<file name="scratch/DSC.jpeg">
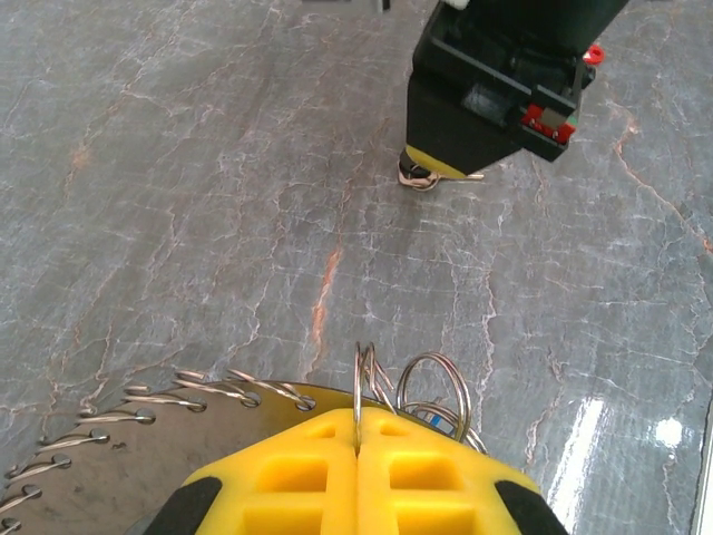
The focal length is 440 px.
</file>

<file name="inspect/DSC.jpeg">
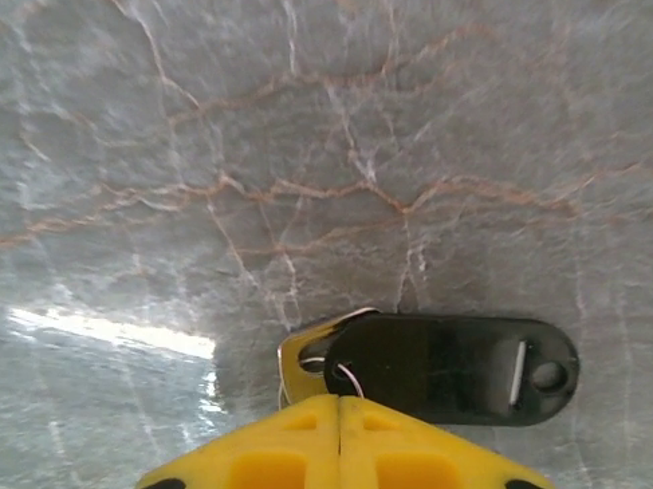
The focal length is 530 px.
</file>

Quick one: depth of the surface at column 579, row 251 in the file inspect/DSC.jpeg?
I'd estimate 3.7 in.

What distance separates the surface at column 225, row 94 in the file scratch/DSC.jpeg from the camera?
Estimated at 11.7 in.

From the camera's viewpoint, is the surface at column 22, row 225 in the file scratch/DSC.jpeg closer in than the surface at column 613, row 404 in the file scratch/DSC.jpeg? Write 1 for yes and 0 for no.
0

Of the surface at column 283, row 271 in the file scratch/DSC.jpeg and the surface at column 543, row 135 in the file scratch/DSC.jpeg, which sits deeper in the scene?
The surface at column 283, row 271 in the file scratch/DSC.jpeg is further away.

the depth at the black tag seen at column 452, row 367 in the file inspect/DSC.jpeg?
I'd say 3.9 in.

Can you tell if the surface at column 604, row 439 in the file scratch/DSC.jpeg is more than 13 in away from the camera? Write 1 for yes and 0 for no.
0

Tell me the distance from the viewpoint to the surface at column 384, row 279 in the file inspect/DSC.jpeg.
It's 3.9 in away.

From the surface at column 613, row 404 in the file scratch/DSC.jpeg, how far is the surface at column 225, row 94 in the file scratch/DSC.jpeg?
~11.5 in

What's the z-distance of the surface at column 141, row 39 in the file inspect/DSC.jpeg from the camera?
Maybe 3.5 in.

